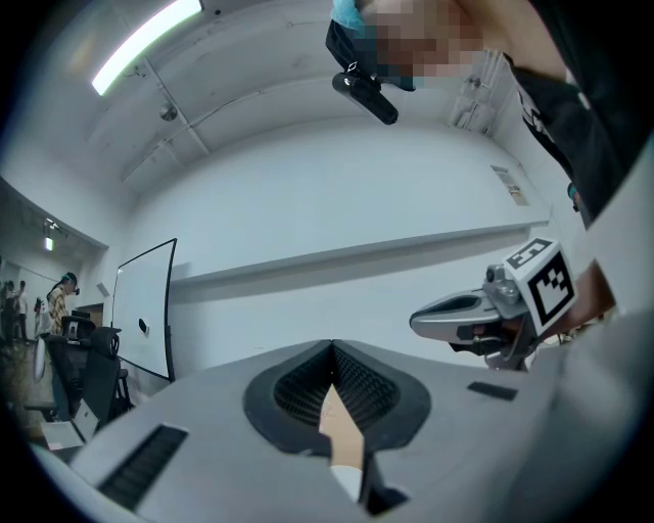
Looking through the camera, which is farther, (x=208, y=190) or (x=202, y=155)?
(x=202, y=155)

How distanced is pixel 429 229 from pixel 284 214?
0.895 meters

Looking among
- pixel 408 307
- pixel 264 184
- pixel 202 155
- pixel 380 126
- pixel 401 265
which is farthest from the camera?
pixel 202 155

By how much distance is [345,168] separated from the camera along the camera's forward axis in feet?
3.351

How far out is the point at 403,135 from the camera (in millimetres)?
1149

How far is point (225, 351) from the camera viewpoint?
2.759 ft

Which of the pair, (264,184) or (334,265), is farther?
(264,184)

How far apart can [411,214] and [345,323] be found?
0.763m

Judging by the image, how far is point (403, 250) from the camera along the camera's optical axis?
0.923 metres

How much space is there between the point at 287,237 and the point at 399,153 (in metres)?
1.125

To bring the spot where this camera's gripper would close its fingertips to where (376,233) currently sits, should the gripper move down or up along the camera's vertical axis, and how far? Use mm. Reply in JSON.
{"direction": "up", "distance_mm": 213}

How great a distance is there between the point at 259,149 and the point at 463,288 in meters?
2.030

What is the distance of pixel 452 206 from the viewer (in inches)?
33.94

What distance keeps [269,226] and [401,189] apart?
89.4 cm

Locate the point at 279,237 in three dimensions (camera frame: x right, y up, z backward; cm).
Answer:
(-28.9, 14.4, -87.6)

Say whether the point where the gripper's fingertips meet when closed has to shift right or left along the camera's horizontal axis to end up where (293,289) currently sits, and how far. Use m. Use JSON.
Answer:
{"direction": "left", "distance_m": 0.221}

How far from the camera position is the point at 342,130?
3.967 ft

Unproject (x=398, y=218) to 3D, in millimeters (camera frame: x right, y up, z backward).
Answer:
(412, 261, -854)

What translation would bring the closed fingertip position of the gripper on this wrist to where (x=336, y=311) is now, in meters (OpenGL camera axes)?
(0.038, -0.230, -0.750)

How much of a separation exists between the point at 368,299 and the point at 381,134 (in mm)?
1472

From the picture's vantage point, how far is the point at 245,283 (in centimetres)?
96.0

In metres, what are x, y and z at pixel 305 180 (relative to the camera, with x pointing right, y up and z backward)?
(-0.168, 0.578, -1.010)

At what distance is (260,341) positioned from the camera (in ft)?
2.783

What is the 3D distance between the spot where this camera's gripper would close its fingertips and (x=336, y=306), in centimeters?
78.6

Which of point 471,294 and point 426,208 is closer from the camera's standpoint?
point 471,294

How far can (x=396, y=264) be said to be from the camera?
903 millimetres

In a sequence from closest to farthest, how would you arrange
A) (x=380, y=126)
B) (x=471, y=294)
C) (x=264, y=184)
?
1. (x=471, y=294)
2. (x=264, y=184)
3. (x=380, y=126)
